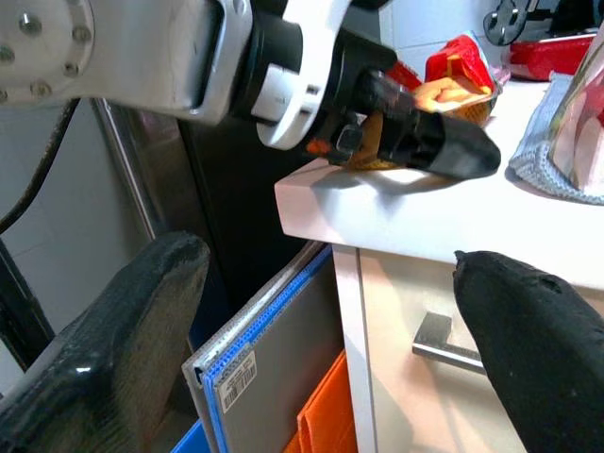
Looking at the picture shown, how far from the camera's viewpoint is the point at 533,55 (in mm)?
433

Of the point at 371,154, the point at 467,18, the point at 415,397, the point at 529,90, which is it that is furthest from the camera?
the point at 467,18

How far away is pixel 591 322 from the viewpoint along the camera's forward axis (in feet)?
0.210

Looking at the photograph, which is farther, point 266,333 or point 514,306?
point 266,333

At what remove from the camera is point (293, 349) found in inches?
11.36

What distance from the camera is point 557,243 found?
168 mm

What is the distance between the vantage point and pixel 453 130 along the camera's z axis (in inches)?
7.34

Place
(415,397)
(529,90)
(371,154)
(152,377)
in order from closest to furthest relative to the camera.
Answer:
1. (152,377)
2. (371,154)
3. (415,397)
4. (529,90)

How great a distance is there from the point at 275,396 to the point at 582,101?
255 millimetres

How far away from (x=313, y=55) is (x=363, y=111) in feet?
0.135

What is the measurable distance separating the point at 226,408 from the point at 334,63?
205 mm

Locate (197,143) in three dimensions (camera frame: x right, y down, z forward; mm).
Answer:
(-92, -70, 340)

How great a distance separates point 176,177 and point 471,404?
287 millimetres

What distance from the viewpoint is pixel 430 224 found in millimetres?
200

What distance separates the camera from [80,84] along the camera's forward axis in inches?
4.86

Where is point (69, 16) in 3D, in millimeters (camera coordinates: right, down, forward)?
(-67, -60, 110)

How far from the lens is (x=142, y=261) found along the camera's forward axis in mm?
77

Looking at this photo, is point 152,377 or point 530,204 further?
point 530,204

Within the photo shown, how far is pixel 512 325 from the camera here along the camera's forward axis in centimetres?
7.6

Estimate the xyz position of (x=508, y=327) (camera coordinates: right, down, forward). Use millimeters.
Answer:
(42, 22, 78)

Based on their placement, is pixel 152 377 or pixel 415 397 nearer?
pixel 152 377

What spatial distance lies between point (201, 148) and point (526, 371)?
31.5 cm

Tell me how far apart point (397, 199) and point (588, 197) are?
0.083 metres
